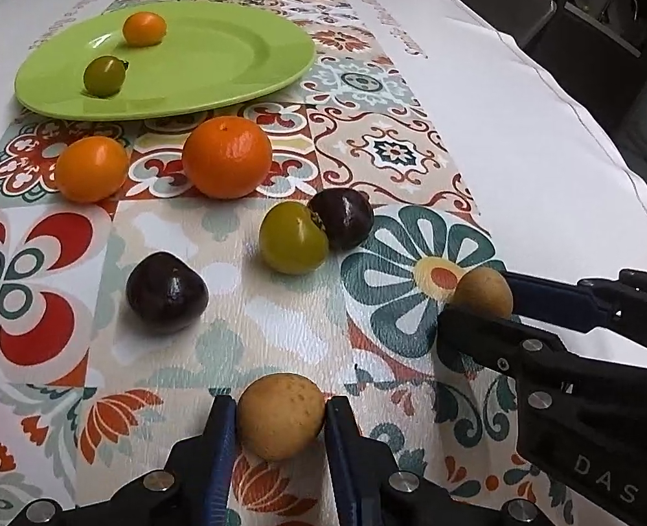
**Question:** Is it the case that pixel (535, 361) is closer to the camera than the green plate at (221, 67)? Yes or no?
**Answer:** Yes

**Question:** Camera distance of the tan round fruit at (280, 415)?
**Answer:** Roughly 104 mm

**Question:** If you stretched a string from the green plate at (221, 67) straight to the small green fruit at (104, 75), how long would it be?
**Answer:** Roughly 83 mm

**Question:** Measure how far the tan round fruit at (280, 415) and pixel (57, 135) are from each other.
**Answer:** Roughly 210 mm

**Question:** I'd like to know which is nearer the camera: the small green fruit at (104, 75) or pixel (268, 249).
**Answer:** Pixel (268, 249)

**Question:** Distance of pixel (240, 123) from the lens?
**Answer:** Roughly 167 mm

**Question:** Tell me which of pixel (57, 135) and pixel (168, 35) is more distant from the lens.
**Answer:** Pixel (168, 35)

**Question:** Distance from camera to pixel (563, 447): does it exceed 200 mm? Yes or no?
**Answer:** No

